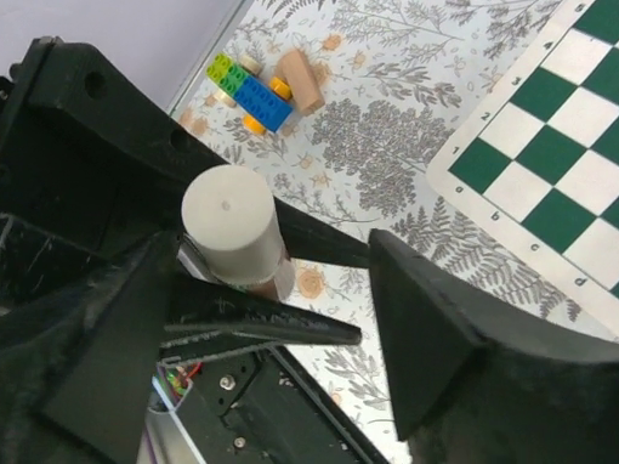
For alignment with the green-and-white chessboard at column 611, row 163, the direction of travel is right.
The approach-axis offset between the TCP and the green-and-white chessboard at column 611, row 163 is 16.7 cm.
